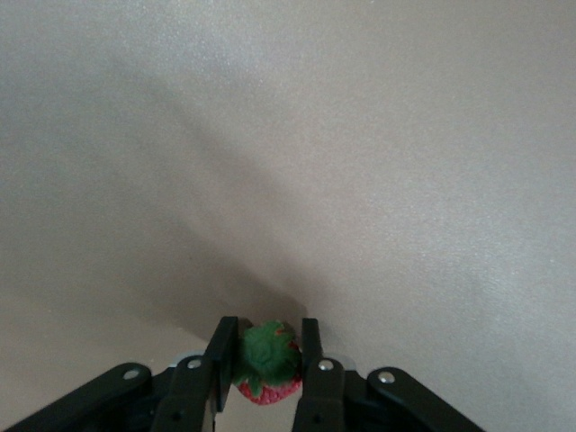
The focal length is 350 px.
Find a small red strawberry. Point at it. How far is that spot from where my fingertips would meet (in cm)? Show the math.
Where the fingertips would meet: pixel (268, 351), depth ≈ 16.4 cm
Small red strawberry: pixel (268, 359), depth ≈ 14.3 cm
Forward = object depth − fingertip depth = 14.3 − 16.4 = -2.1 cm
Right of the fingertips ≈ 0.1 cm
Down from the fingertips ≈ -0.5 cm
Straight-line distance = √(forward² + right² + down²) = √((-2.1)² + 0.1² + (-0.5)²) = 2.2 cm
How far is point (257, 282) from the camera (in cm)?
15.8
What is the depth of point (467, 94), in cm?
14.4
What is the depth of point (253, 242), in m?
0.155
